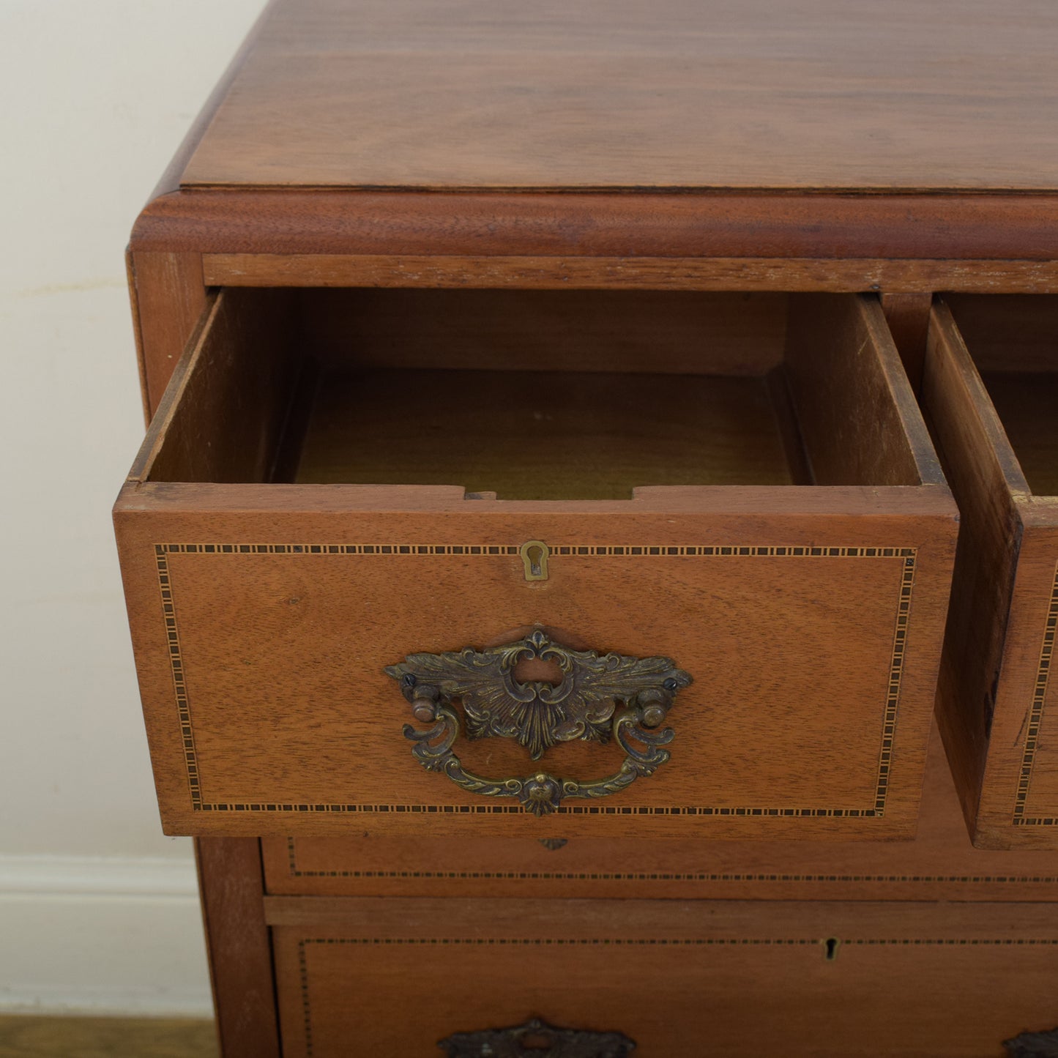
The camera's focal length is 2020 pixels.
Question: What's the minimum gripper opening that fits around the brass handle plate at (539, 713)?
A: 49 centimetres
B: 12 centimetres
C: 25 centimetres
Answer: B

